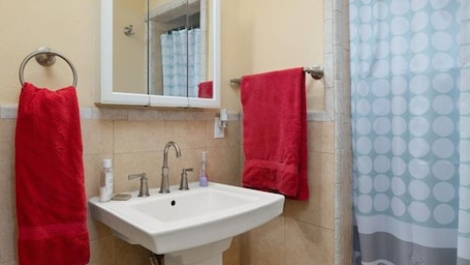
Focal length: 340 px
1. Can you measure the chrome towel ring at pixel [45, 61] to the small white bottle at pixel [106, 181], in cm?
around 36.1 centimetres
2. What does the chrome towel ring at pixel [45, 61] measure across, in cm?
around 13.9 centimetres
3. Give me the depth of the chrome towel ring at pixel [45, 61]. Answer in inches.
around 35.5 inches
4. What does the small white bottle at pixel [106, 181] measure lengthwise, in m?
around 0.116 metres
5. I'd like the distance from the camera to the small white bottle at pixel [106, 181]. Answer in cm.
around 95.4 centimetres
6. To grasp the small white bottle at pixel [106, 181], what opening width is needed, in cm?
around 3.5 centimetres
